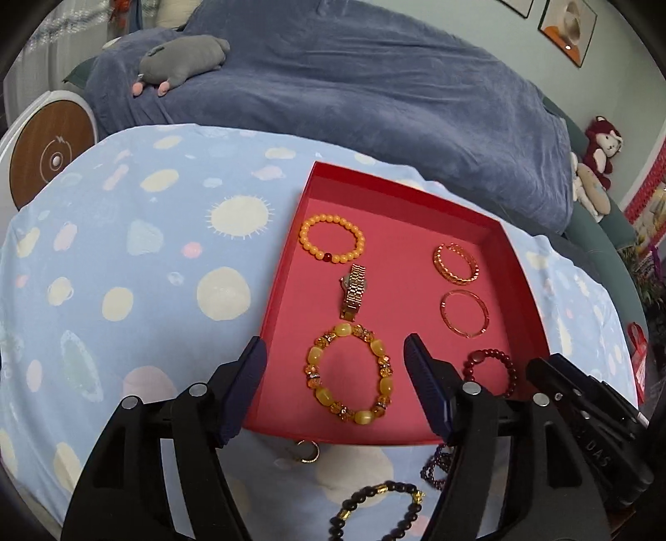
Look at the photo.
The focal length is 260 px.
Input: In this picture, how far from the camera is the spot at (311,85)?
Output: 79.5 cm.
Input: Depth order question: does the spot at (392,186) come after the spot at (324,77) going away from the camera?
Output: No.
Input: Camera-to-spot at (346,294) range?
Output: 20.3 cm.
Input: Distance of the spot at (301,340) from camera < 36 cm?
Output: Yes.
